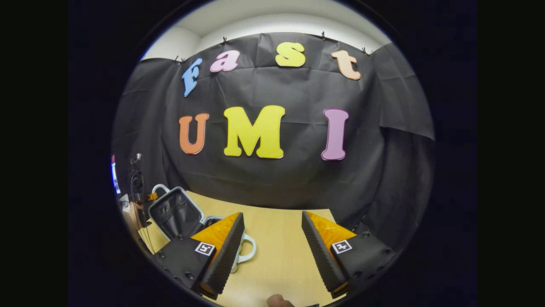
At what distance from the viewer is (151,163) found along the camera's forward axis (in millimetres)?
867

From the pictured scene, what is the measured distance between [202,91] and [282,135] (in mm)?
647

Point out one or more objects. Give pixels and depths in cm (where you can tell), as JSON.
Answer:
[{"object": "pale wood-grain counter", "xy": [276, 256], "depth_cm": 49.9}, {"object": "suitcase", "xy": [176, 213]}]

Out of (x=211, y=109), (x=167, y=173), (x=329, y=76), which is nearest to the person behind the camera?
(x=329, y=76)

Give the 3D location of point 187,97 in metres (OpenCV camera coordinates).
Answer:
(-0.607, -0.567, 0.767)

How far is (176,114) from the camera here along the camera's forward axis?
825mm

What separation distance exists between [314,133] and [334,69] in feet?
1.654

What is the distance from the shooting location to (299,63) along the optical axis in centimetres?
60.3

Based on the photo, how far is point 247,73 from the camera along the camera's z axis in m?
0.651

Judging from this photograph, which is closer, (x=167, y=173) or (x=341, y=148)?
(x=341, y=148)

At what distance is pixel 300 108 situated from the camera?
0.679 m

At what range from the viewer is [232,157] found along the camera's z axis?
80.8 centimetres

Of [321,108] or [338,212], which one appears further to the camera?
[338,212]

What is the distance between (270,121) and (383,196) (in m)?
0.995

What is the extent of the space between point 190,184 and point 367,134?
1300 mm

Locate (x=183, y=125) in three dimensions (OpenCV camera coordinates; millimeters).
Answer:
(-621, -328, 816)

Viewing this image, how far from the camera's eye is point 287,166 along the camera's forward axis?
0.765m

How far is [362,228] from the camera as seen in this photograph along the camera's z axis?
87.1cm
